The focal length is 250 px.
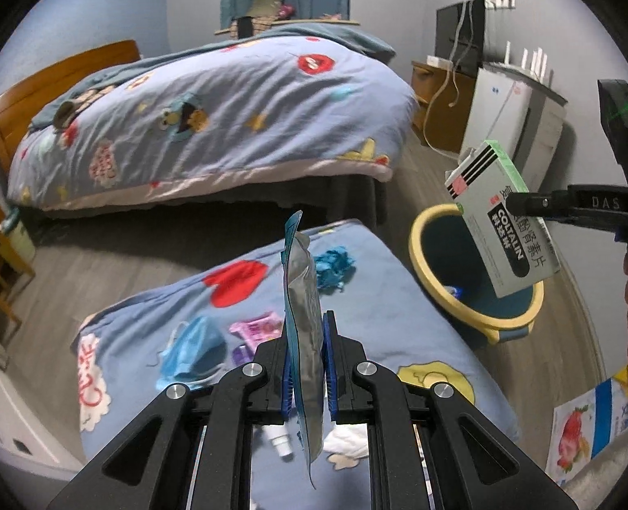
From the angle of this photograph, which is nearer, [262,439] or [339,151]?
[262,439]

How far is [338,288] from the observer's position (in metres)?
0.33

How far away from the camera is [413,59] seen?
77.96 inches

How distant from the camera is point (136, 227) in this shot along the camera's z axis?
774 millimetres

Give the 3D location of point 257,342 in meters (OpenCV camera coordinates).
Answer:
(-0.062, 0.095, 0.259)

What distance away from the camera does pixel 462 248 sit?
45.4 centimetres

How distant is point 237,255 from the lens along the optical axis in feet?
2.24

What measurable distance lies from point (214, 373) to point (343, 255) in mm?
219

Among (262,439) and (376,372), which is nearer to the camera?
(376,372)

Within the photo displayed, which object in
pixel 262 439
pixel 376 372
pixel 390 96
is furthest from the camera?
pixel 390 96

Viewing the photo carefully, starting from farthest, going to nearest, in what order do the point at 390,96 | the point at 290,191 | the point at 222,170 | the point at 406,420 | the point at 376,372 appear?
the point at 290,191 → the point at 222,170 → the point at 390,96 → the point at 376,372 → the point at 406,420

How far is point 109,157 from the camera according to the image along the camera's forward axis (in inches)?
20.09

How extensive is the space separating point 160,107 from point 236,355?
592mm

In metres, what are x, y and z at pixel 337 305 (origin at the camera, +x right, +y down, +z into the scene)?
(0.030, 0.064, 0.317)

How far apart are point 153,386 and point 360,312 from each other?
28.1 centimetres

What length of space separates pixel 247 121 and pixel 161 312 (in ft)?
1.28

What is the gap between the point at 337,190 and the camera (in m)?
0.53

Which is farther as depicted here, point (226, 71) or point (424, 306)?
point (226, 71)

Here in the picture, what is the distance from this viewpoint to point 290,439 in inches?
8.12

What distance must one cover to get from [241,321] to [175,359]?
89 mm

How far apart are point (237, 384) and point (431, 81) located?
150.5cm

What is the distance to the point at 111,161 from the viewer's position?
516mm

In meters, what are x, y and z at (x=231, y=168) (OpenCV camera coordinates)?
(-0.168, -0.179, 0.475)
